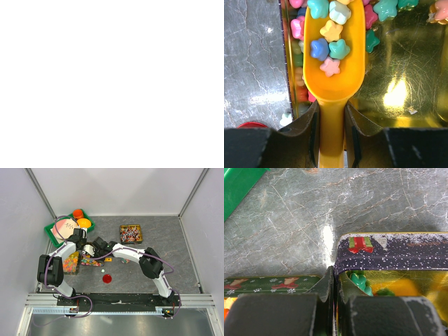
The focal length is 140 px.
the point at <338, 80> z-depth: 5.5 in
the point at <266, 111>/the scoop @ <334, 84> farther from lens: the point at <266, 111>
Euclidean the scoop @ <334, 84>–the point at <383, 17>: 3.4 in
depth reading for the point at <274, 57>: 7.1 in
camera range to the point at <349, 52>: 5.6 in
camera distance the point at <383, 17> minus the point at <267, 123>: -2.2 in
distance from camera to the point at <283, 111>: 7.8 in
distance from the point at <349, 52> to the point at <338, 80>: 1.2 in
